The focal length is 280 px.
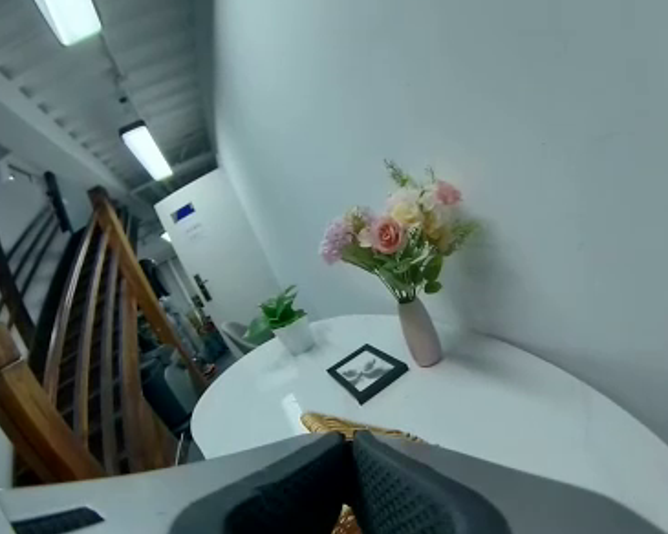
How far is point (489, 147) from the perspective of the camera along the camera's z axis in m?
0.324

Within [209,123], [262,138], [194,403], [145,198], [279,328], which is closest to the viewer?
[279,328]

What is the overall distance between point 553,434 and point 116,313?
9.833ft

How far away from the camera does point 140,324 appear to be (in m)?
2.588

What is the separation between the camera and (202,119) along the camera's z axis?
282.7 cm

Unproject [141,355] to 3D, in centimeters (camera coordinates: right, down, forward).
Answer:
(-174.9, 75.7, 214.7)

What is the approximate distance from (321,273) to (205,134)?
2919 mm

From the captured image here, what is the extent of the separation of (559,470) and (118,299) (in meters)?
3.152

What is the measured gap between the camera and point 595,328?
0.874 ft

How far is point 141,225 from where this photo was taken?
4.050 m

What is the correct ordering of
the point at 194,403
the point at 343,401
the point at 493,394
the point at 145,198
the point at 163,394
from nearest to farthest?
the point at 493,394, the point at 343,401, the point at 163,394, the point at 194,403, the point at 145,198

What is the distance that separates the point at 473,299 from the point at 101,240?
299.2 cm

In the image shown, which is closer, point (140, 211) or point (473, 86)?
point (473, 86)

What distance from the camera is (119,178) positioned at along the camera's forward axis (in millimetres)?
2998

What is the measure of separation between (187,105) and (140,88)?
0.612 metres

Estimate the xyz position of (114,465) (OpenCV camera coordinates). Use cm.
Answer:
(-117.5, 99.3, 101.1)

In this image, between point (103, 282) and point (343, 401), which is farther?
point (103, 282)

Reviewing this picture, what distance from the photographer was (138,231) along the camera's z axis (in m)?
4.052

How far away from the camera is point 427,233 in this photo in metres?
0.367

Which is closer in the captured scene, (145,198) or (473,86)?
(473,86)

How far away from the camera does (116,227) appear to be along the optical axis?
2.523 metres

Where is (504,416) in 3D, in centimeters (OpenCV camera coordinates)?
(22.6, 19.3, 29.6)

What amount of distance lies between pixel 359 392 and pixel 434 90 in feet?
1.661
